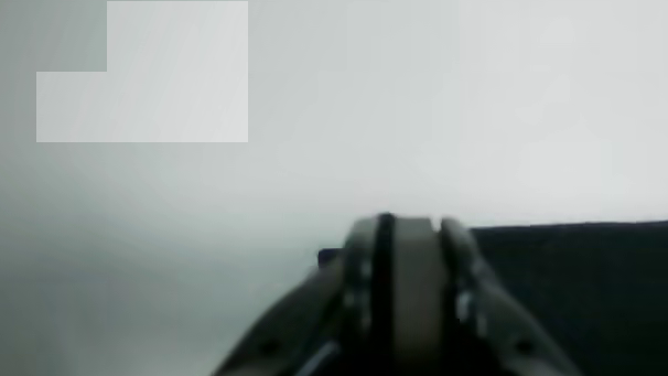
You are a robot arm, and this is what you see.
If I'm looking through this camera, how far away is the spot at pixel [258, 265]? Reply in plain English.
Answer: About 24.1 cm.
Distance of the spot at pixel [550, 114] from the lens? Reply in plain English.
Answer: Depth: 23.7 cm.
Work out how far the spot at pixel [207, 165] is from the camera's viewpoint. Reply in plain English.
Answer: Estimated at 25.9 cm.
